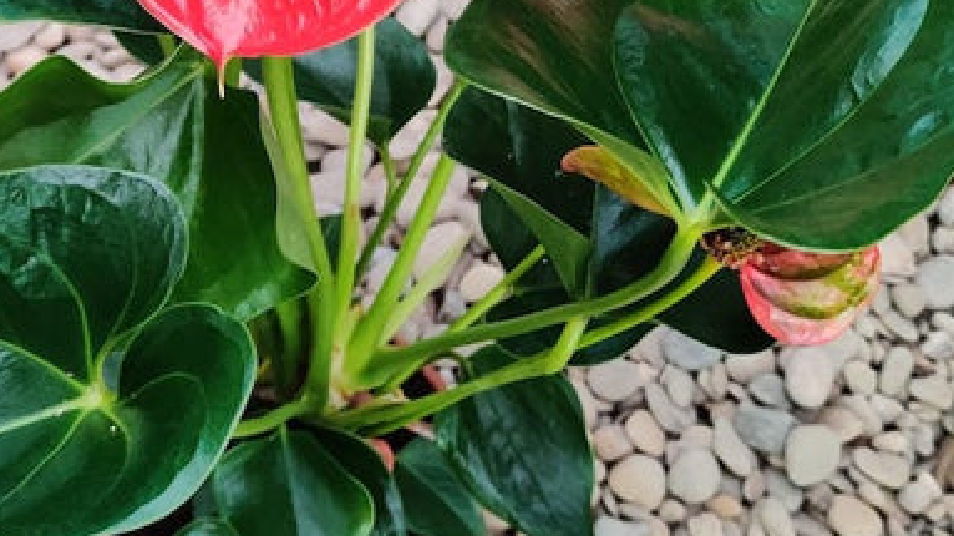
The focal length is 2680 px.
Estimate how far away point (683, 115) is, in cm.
69.1
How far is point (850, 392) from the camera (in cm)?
105.5
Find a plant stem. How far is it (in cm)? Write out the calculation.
Position in the image: (347, 228)
Opposite edges: (322, 402), (372, 28)
Size in pixels = √((372 − 322)² + (402 − 28)²) = 377 px
Physical size ≈ 11.9 cm
Distance = focal length × physical size ÷ size in pixels = 2680 × 11.9 ÷ 377 = 84.6 cm
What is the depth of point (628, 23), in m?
0.695
